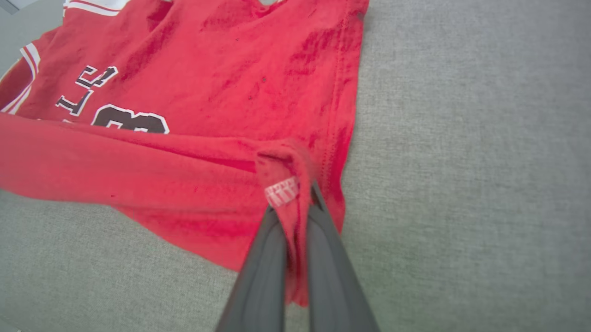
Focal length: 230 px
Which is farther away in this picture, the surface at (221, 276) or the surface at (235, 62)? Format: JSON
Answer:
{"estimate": "surface at (235, 62)"}
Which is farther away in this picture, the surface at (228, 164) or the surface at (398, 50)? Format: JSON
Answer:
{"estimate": "surface at (398, 50)"}
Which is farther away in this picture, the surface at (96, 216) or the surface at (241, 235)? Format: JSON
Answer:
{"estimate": "surface at (96, 216)"}
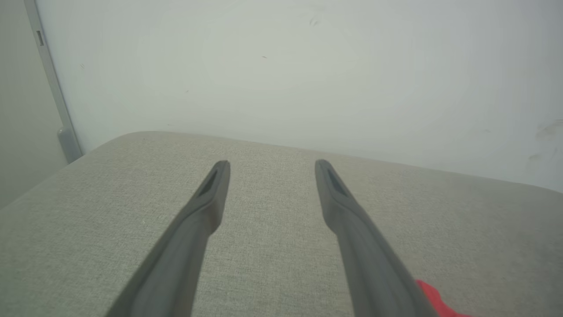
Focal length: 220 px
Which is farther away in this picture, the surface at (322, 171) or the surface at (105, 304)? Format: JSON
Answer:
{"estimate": "surface at (105, 304)"}
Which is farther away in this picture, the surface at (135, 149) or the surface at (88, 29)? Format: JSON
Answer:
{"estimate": "surface at (88, 29)"}
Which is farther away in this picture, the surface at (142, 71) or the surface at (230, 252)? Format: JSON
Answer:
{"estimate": "surface at (142, 71)"}
